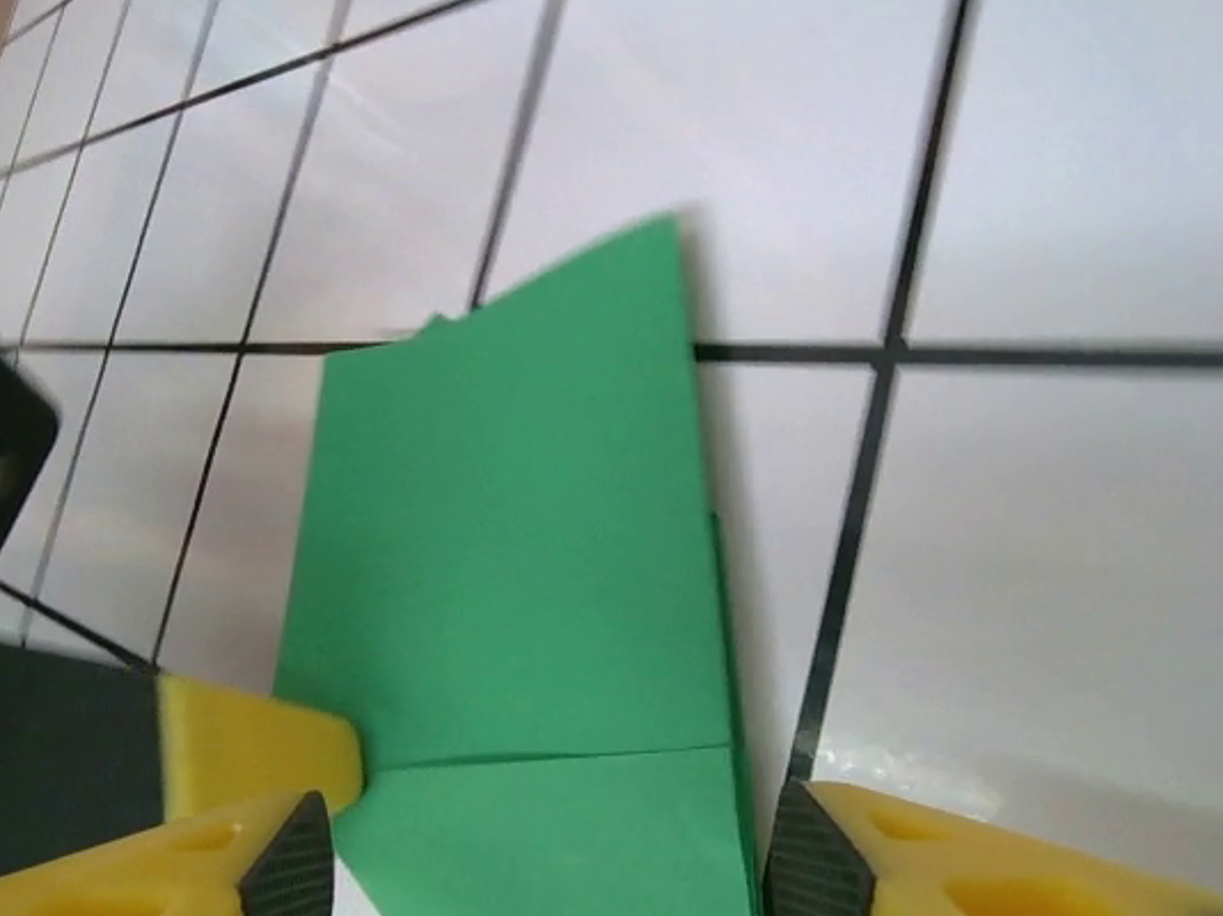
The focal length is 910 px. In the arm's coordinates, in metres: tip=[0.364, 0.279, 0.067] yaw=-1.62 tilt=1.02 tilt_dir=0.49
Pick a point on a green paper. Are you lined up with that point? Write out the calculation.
Green paper: at (523, 630)
Where the gripper would land if lowered straight down: (806, 832)
Error right in the picture ≈ -0.049 m
Error up in the picture ≈ 0.038 m
Picture right, in the arm's axes = (cos(yaw), sin(yaw)) = (cos(-1.62), sin(-1.62)) = (-0.049, -0.999)
Picture up, in the arm's axes = (-sin(yaw), cos(yaw)) = (0.999, -0.049)
Move = error right · picture right + error up · picture up = -0.049 · (-0.049, -0.999) + 0.038 · (0.999, -0.049) = (0.040, 0.047) m
Goal = tip + move = (0.364, 0.279) + (0.040, 0.047) = (0.404, 0.326) m
Length of the move = √(0.040² + 0.047²) = 0.062 m
Lined up (within 0.02 m)? 0.062 ≥ 0.02, so no
